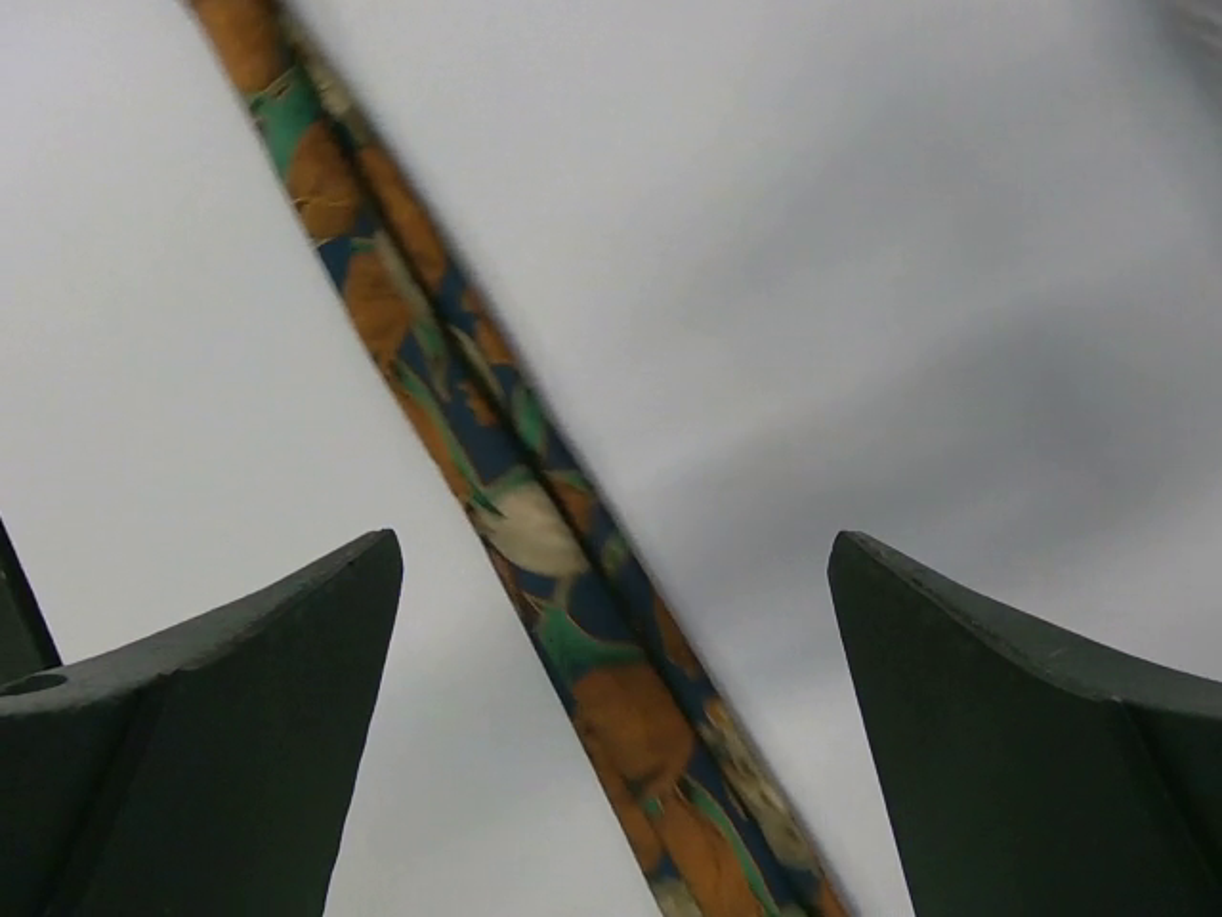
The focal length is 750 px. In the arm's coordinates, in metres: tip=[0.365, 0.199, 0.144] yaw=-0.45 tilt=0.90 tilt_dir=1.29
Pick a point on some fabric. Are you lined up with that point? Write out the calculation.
Fabric: pixel (715, 835)
Spot straight below the gripper: (692, 500)
Error right in the picture ≈ 0.009 m
Error up in the picture ≈ -0.124 m
Picture right, in the arm's axes = (cos(yaw), sin(yaw)) = (cos(-0.45), sin(-0.45)) = (0.900, -0.435)
Picture up, in the arm's axes = (-sin(yaw), cos(yaw)) = (0.435, 0.900)
Move = error right × picture right + error up × picture up = 0.009 × (0.900, -0.435) + (-0.124) × (0.435, 0.900) = (-0.046, -0.116) m
Goal = tip + move = (0.365, 0.199) + (-0.046, -0.116) = (0.319, 0.083) m
Length of the move = √((-0.046)² + (-0.116)²) = 0.125 m
Lined up (within 0.02 m)? 0.125 ≥ 0.02, so no
